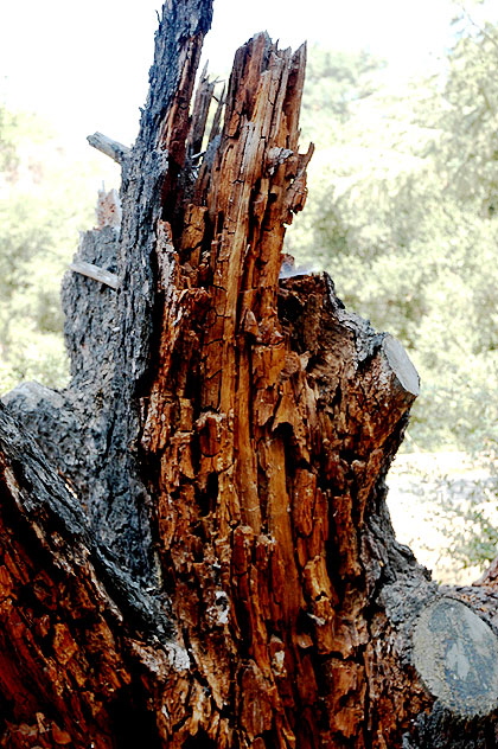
Prompt: Compute the norm of the vector from the point at (368, 435) to the splintered wood at (260, 443). Measure in meters. Leave out the unit.
Response: 0.16

Prompt: Estimate depth: the point at (368, 435). Measure in meters. Leave out the unit.
Response: 1.63

Prompt: which is nearer, the splintered wood at (260, 443) or the wood splinter at (95, 273)
Response: splintered wood

Prompt: Tell me the distance from the viewpoint to the point at (155, 146). Measure in meters. Leave out the unit.
Response: 1.65

Prompt: Depth reading at the point at (246, 524)? Measure in meters. Leave out the unit.
Response: 1.57

Prompt: Measure how far the point at (246, 524) and the wood splinter at (95, 273) are from each other. Measure in meters. Leave out the unit.
Response: 0.55

Prompt: Between the point at (155, 146) and the point at (286, 461), how far is it? Measure in meters. Leave out the unit.
Response: 0.51

